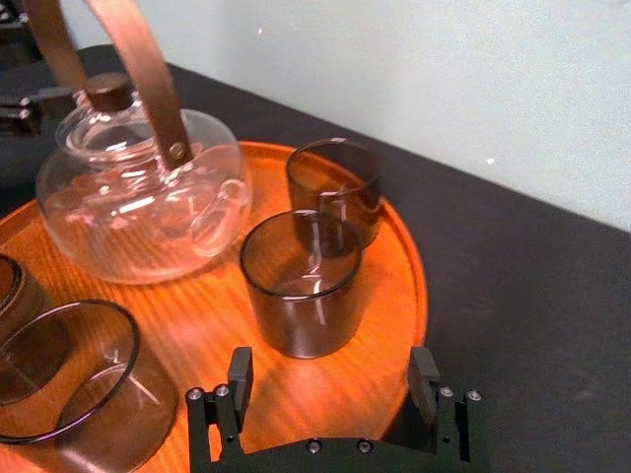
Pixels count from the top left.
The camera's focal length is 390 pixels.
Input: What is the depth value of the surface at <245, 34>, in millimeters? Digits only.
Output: 490
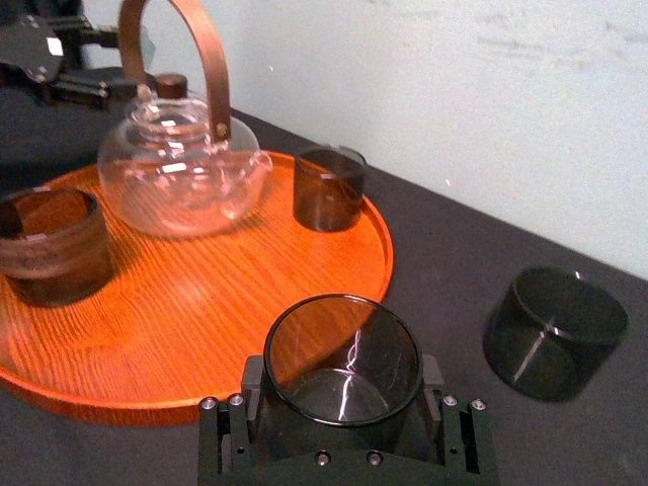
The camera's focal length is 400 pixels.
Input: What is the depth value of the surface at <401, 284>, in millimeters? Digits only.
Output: 338
